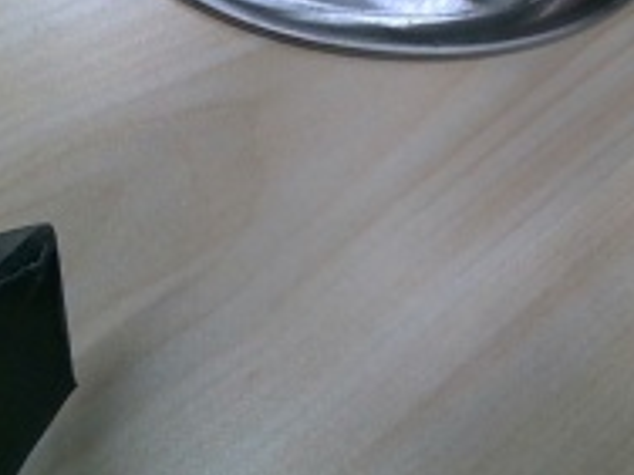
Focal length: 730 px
[request] Please compare the surface at <568, 170> and the surface at <38, 250> and say which is nearer to the camera.
[reply] The surface at <38, 250>
[request] Next, the distance between the surface at <123, 453> and the surface at <62, 257>.
[reply] ~1.3 inches
[request] Is the surface at <204, 139> further away from the camera than the surface at <123, 453>?
[reply] Yes
[request] Along the viewing direction, how far away is the surface at <62, 257>?
[reply] ~4.7 inches
[request] What distance separates the surface at <231, 294> from the camera?
[reply] ~4.6 inches
[request] I need to know: is the surface at <338, 143> over 10 inches from the camera?
[reply] No
